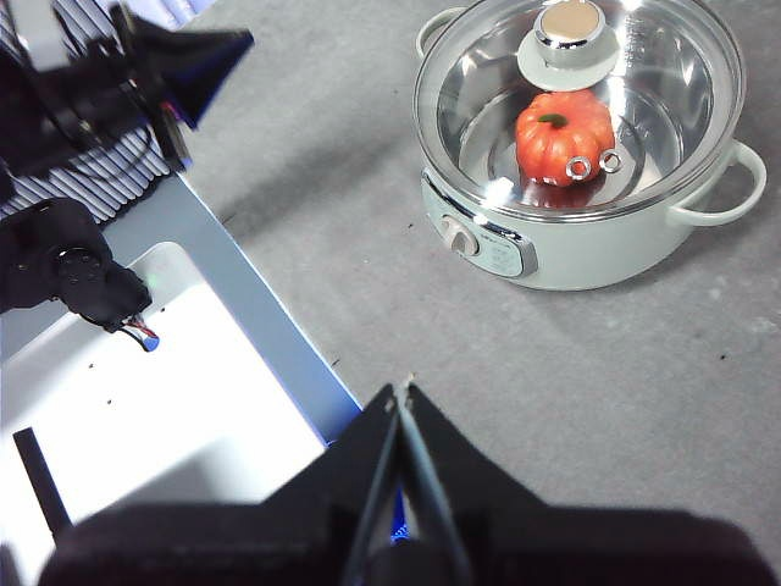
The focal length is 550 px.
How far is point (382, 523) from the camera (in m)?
0.10
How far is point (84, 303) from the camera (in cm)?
50.4
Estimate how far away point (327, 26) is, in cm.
71.8
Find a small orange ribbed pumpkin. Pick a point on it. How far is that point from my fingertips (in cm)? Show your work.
Where the fingertips would meet: pixel (399, 397), depth ≈ 13.4 cm
Small orange ribbed pumpkin: pixel (560, 137), depth ≈ 43.7 cm
Ahead = object depth - fingertip depth = 43.7 - 13.4 = 30.3 cm
Right of the fingertips ≈ 12.7 cm
Down from the fingertips ≈ -14.8 cm
Straight-line distance = √(ahead² + right² + down²) = √(30.3² + 12.7² + (-14.8)²) = 36.0 cm
